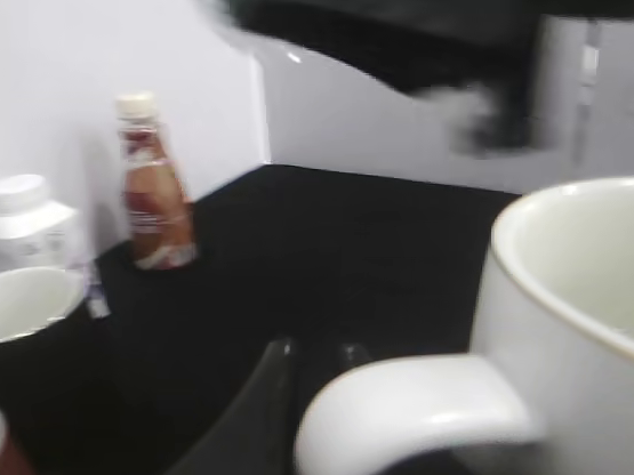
Q1. Estimate depth: the point at [617, 34]. Reply in plain English.
A1. The camera sees the point at [617, 34] at a depth of 57.3 centimetres.

Q2. The point at [287, 169] vs the point at [259, 248], which is nearer the lens? Reply in plain English.
A2. Of the point at [287, 169] and the point at [259, 248], nearest the camera position is the point at [259, 248].

Q3. In the actual world, the point at [56, 378] is how far from the point at [259, 248]? Reply in plain English.
A3. distance from the point at [56, 378] to the point at [259, 248] is roughly 27.2 centimetres

Q4. Range to the point at [427, 193]? Reply in plain English.
A4. The point at [427, 193] appears at a camera distance of 68.1 centimetres.

Q5. How far away from the viewer does the point at [203, 99] sit? Reply in plain English.
A5. In camera coordinates, the point at [203, 99] has a depth of 69.0 centimetres.

Q6. Okay, the point at [56, 378] versus the point at [165, 155]: which one's closer to the camera? Reply in plain English.
A6. Looking at the point at [56, 378] and the point at [165, 155], the camera sits closer to the point at [56, 378].

Q7. How far is the point at [165, 155] away from the point at [617, 34]? Reply in plain English.
A7. The actual distance between the point at [165, 155] and the point at [617, 34] is close to 46.2 centimetres.

